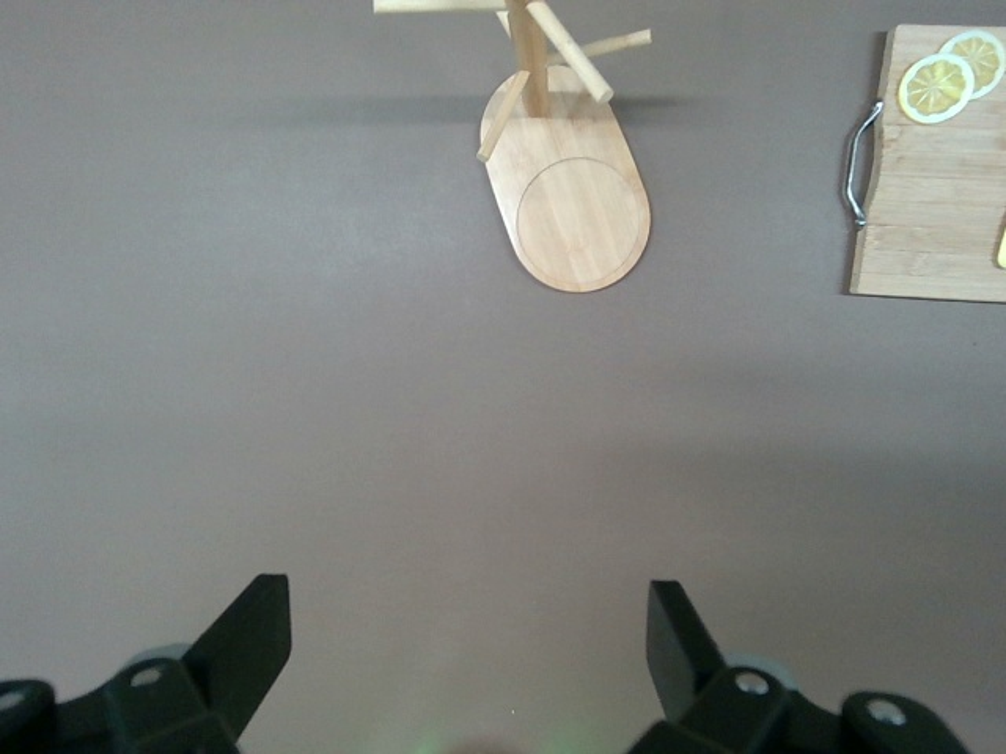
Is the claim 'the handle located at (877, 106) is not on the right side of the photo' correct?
no
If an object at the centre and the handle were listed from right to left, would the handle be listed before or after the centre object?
before
